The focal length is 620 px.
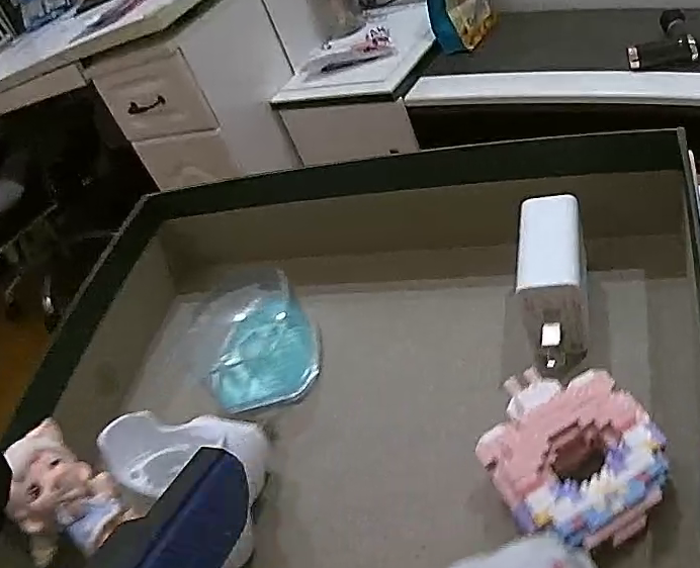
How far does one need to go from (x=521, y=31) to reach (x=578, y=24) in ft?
0.38

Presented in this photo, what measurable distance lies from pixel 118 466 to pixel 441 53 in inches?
45.63

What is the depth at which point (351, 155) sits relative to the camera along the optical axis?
1277 mm

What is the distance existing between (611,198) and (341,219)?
13.0 cm

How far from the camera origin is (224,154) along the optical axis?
3.985ft

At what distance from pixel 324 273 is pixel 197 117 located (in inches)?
37.04

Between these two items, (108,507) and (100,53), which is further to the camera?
(100,53)

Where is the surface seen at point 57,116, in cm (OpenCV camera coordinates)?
(-99.6, -53.0, 185.7)

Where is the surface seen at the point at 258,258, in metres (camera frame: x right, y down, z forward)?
(-0.051, -0.014, 0.346)

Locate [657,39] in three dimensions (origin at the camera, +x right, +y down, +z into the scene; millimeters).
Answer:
(535, -451, 969)

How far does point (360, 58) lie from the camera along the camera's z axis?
120.3 cm

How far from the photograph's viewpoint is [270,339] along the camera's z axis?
0.900ft

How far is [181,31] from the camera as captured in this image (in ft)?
3.47

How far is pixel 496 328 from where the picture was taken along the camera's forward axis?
10.08 inches

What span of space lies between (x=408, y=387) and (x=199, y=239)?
0.535 ft

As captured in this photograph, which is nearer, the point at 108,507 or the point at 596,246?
the point at 108,507

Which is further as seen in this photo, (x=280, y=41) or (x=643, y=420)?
(x=280, y=41)

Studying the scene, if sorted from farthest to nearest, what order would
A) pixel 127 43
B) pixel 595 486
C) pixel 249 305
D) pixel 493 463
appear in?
pixel 127 43
pixel 249 305
pixel 493 463
pixel 595 486

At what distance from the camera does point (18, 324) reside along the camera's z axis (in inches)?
77.98

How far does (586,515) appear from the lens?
0.16 meters

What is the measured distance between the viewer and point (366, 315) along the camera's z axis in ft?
0.96

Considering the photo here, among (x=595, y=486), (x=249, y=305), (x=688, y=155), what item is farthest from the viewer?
(x=249, y=305)

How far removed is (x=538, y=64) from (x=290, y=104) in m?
0.50
